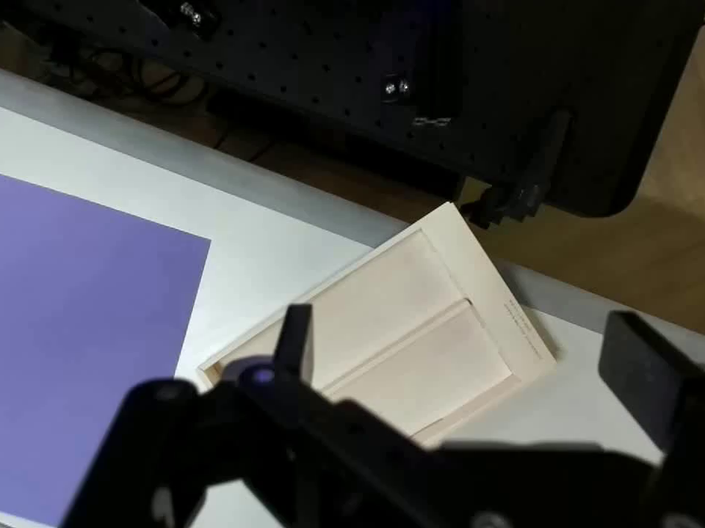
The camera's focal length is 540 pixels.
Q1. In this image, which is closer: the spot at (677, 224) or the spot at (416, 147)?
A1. Looking at the spot at (677, 224) and the spot at (416, 147), what sits nearer the lens is the spot at (416, 147).

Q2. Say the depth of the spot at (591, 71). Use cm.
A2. The camera sees the spot at (591, 71) at a depth of 50.5 centimetres.

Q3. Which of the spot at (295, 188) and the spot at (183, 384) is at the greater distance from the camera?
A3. Of the spot at (295, 188) and the spot at (183, 384), the one sitting further away is the spot at (295, 188).

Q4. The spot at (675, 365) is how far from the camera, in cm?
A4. The z-distance from the camera to the spot at (675, 365) is 12.6 centimetres.

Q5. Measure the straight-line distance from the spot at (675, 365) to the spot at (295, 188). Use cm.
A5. A string stretched from the spot at (675, 365) to the spot at (295, 188) would measure 42.9 centimetres.

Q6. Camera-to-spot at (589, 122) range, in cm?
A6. Looking through the camera, the spot at (589, 122) is about 50.9 centimetres away.

